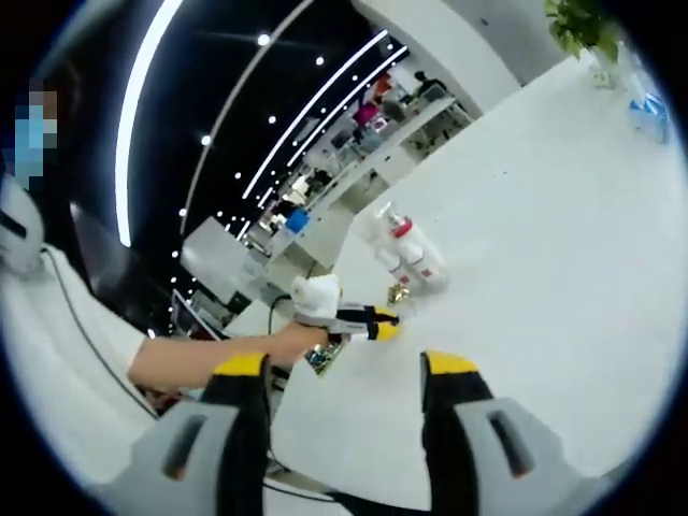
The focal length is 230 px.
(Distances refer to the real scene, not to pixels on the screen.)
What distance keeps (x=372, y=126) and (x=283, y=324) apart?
426.2 centimetres

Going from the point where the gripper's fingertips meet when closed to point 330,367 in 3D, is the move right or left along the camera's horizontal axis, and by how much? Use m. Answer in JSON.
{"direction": "left", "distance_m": 0.047}

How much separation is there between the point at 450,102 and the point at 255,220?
15.179ft

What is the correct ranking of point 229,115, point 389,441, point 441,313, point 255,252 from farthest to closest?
point 255,252, point 229,115, point 441,313, point 389,441

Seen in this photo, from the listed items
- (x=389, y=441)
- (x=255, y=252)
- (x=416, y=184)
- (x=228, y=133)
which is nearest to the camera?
(x=389, y=441)

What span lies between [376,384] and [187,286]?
17.651ft

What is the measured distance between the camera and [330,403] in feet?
1.237

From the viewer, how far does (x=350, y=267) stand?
31.08 inches

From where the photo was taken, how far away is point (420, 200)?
27.56 inches

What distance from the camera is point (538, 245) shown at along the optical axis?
0.246 meters

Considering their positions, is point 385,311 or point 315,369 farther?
point 315,369

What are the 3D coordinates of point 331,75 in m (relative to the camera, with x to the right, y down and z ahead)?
(-0.305, -3.805, 3.644)

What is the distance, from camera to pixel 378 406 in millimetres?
294

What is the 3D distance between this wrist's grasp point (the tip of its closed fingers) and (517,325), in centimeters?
22.3

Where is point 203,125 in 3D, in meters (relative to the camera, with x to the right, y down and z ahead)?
(-1.962, -1.794, 2.255)

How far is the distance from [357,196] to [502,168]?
10.214 feet

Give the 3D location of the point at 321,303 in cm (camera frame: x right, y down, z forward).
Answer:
(-3.5, 7.1, 32.5)

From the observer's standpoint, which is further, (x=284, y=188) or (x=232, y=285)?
(x=284, y=188)

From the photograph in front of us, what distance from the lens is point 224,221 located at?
4713 millimetres

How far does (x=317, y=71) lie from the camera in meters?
3.327

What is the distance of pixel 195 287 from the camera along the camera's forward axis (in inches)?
168.73

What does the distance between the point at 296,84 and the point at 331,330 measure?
4.531 meters

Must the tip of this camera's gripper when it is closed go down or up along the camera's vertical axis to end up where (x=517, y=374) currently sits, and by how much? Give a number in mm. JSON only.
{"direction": "down", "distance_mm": 78}

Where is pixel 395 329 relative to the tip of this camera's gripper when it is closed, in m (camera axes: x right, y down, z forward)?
(0.079, 0.081, 0.264)

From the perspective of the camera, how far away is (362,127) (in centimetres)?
438.9

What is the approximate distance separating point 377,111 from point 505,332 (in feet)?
16.388

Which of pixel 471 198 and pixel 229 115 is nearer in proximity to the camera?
pixel 471 198
